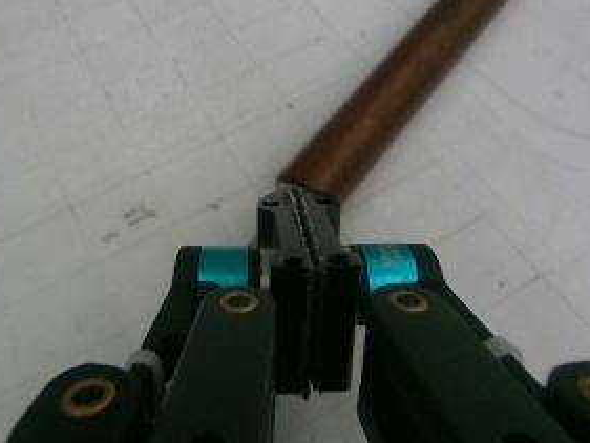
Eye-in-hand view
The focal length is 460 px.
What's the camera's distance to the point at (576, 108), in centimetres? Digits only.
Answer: 13.9
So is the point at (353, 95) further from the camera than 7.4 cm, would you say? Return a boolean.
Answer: True
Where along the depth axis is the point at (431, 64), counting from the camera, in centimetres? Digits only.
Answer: 13.6
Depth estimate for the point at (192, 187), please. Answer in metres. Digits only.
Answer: 0.124
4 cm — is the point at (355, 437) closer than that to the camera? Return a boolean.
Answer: False
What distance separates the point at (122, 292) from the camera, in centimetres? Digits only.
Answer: 11.0
